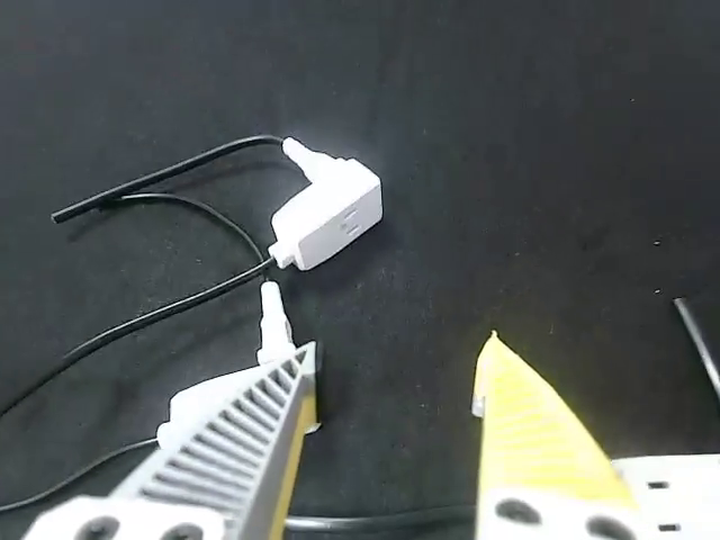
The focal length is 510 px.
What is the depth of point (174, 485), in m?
0.081
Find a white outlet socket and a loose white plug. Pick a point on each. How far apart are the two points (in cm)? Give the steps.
White outlet socket: pixel (332, 214), depth ≈ 22.4 cm
Loose white plug: pixel (273, 323), depth ≈ 20.8 cm
Gap across the image ≈ 5.2 cm
Depth gap = 22.4 - 20.8 = 1.6 cm
Total distance = sqrt(gap across the image^2 + depth gap^2) = sqrt(5.2^2 + 1.6^2) = 5.4 cm
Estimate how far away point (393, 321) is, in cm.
22.5
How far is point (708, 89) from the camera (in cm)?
27.6
